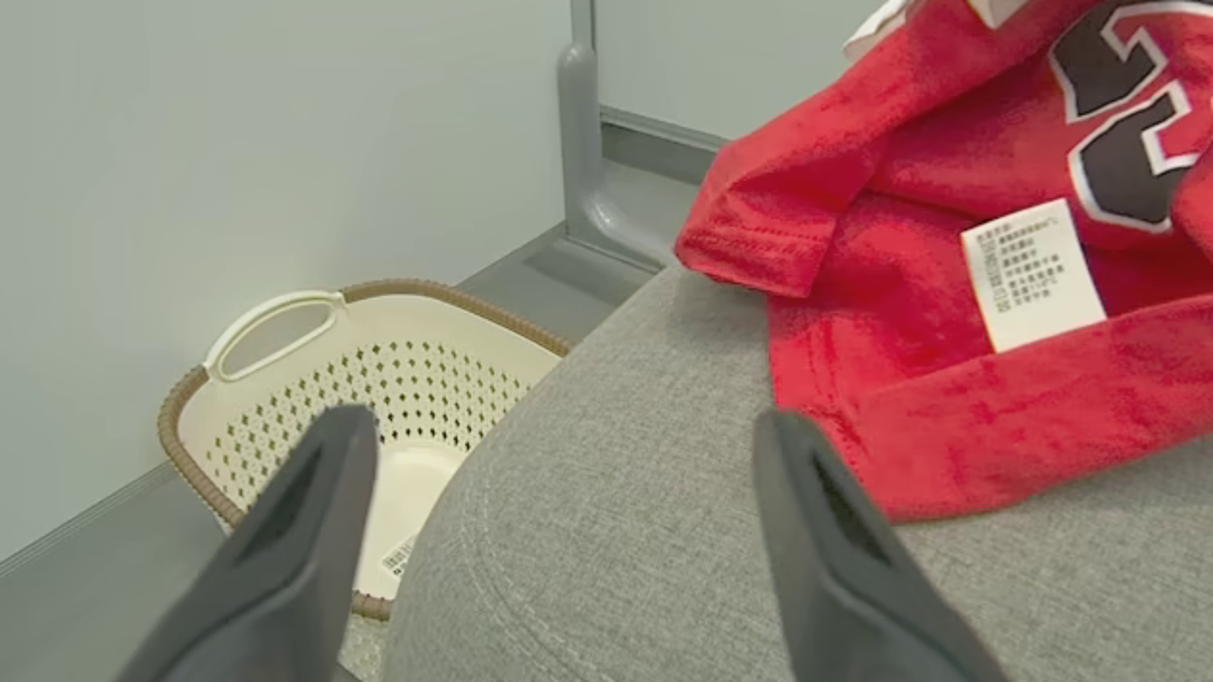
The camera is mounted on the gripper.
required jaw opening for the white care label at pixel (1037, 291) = 26 mm
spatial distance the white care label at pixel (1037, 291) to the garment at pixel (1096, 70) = 68 mm
